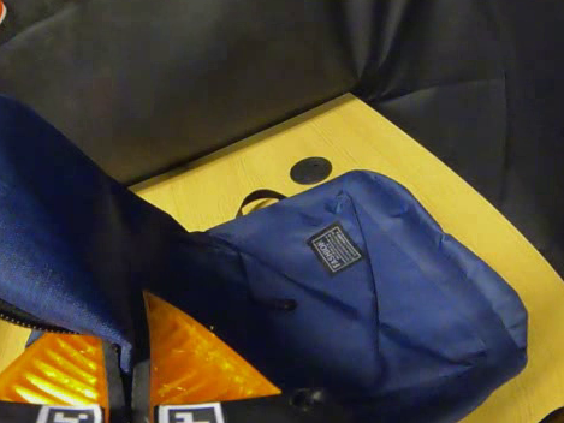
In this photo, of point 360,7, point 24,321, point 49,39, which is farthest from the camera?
point 360,7

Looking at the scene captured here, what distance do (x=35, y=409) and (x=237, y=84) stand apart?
0.444 m

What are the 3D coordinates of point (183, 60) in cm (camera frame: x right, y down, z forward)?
(-10.3, -19.0, 38.9)

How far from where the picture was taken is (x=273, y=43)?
16.65 inches

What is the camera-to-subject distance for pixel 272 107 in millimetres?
495

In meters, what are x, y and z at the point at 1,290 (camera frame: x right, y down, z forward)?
(-0.076, 0.030, 0.088)

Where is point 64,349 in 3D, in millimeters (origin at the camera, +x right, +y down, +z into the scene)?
(-57, 49, 93)

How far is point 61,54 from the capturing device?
318 millimetres

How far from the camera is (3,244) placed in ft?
0.289

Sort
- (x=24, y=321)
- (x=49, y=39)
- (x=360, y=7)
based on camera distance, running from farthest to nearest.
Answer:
1. (x=360, y=7)
2. (x=49, y=39)
3. (x=24, y=321)

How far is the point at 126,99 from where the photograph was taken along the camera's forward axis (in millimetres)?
393

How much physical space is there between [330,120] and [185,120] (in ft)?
0.637

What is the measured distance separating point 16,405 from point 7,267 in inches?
1.89

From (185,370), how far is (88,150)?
1.346ft

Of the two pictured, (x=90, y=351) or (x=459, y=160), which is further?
(x=459, y=160)

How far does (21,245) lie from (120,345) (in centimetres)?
4.4

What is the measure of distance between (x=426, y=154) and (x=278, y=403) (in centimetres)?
39.4

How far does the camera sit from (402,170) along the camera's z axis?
41.3 cm

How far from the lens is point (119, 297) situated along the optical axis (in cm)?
11.4

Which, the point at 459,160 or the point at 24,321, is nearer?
the point at 24,321

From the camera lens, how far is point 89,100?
0.373m

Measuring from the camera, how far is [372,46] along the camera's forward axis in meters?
0.482

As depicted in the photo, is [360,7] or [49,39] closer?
[49,39]
